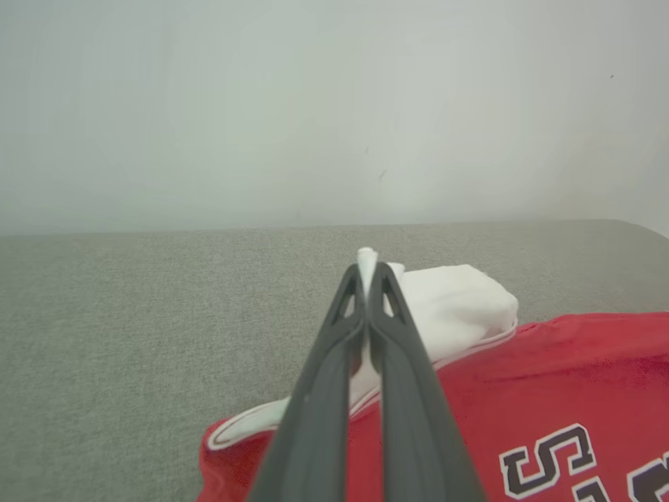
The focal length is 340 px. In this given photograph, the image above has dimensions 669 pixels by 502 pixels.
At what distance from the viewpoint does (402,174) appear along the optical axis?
19.88 inches

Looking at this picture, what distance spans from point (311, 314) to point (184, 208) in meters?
0.279

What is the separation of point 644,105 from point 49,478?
2.933 feet

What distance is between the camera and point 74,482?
0.146 meters

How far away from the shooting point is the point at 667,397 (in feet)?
0.735

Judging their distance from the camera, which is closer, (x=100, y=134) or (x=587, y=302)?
(x=587, y=302)

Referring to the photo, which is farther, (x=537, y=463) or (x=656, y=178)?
(x=656, y=178)

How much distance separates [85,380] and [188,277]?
0.306ft

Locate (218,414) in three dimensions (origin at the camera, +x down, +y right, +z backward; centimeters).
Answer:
(8.3, -5.9, -17.7)

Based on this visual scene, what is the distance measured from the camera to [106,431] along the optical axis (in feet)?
0.538

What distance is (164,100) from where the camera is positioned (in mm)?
364

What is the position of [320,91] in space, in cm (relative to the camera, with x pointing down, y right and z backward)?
(-19.0, -1.7, -40.3)

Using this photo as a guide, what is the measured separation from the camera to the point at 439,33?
0.400 m

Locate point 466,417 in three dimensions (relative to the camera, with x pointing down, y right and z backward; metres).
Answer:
(0.095, 0.074, -0.189)

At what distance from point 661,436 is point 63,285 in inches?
16.12

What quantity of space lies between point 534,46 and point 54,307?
603mm

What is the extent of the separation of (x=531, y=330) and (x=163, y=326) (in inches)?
10.10

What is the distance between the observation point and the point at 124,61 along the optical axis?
33.5 cm

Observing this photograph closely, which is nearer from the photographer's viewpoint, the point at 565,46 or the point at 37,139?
the point at 37,139

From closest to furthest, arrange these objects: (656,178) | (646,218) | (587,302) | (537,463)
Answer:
(537,463) → (587,302) → (656,178) → (646,218)

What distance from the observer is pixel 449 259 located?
33.5 cm

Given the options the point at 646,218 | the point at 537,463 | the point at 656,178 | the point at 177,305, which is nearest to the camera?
the point at 537,463

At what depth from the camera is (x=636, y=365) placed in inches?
9.46
